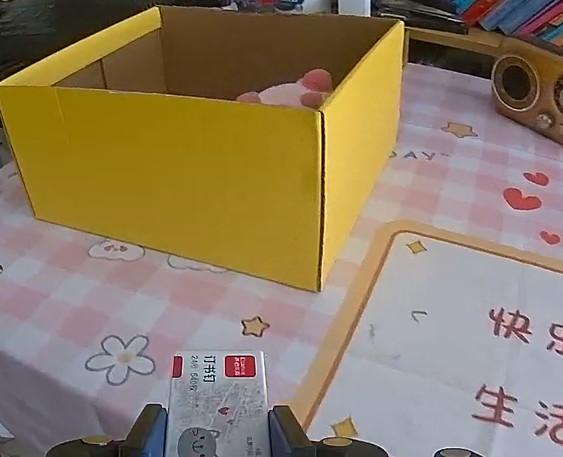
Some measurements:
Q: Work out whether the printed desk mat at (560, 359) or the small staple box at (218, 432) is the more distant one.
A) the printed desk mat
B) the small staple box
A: A)
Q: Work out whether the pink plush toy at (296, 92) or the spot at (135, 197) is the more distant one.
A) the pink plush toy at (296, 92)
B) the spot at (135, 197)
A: A)
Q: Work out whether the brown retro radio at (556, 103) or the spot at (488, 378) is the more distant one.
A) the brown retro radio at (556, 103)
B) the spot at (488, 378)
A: A)
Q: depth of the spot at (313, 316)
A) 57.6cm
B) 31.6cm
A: B)
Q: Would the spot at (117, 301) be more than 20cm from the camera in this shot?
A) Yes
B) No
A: A)
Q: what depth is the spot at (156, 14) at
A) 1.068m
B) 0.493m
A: B)
